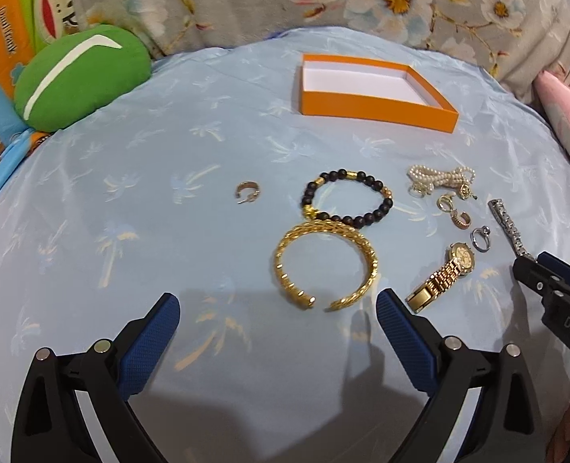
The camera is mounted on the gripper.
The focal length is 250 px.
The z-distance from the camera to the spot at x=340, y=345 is 12 cm.
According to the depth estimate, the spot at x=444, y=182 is 18 cm from the camera.
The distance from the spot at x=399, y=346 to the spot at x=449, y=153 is 24 cm.
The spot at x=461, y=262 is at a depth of 13 cm.
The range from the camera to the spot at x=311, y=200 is 17 cm.
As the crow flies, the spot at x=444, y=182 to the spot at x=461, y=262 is 8 cm.
